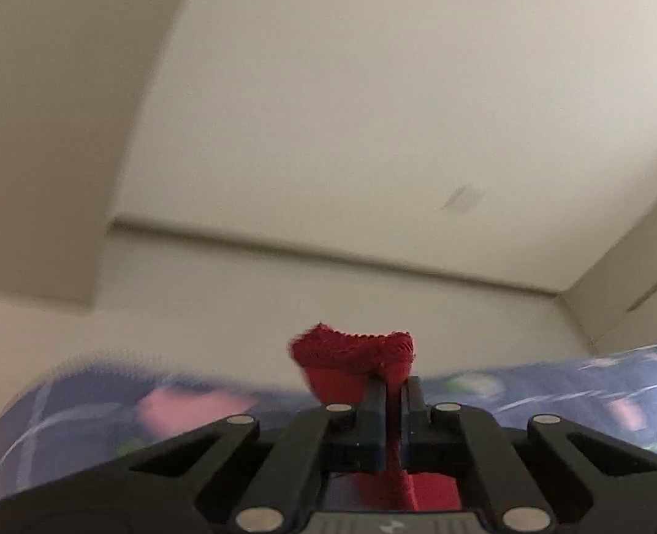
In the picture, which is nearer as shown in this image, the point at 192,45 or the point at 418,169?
the point at 192,45

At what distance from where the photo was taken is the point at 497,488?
6.4 cm

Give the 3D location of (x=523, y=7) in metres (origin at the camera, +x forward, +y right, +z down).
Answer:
(0.784, 0.391, -0.557)

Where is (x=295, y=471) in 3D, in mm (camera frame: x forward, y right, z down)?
(74, -7, 36)

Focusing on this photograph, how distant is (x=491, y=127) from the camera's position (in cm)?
102.6

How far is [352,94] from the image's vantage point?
88.6 cm

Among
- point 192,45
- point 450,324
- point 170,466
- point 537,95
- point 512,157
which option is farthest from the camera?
point 450,324

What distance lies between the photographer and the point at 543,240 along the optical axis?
1464 mm

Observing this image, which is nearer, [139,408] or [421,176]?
[139,408]

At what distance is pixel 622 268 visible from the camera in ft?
5.195

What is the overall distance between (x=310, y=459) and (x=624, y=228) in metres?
1.950

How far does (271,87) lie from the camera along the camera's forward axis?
0.833 meters

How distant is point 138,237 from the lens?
3.234 feet

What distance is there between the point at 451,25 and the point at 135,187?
2.417 ft

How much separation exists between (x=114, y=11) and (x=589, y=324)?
191.9cm

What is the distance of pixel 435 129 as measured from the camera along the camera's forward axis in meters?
0.999

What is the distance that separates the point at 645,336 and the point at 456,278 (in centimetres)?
83.5

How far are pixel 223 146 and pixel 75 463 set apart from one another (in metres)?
0.836

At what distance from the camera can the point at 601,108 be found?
41.35 inches

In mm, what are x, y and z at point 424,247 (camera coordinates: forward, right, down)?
(1324, 283, -59)

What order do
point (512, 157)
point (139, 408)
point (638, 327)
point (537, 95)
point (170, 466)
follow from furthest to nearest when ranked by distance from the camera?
point (638, 327)
point (512, 157)
point (537, 95)
point (139, 408)
point (170, 466)

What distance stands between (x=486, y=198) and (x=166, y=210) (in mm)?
848

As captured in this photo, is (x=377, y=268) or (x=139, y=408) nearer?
(x=139, y=408)
